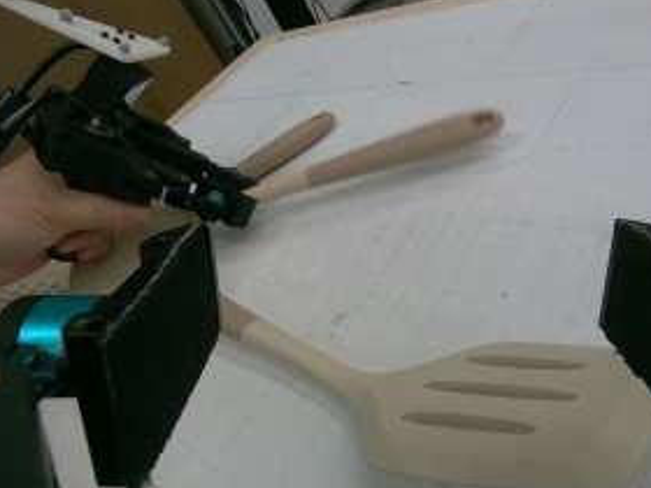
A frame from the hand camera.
Between point (424, 38) and point (149, 312), which is further from where the shot was taken? point (424, 38)
At which pixel can you see a spatula, and how far away, in centimetres? (498, 414), 15.9 cm
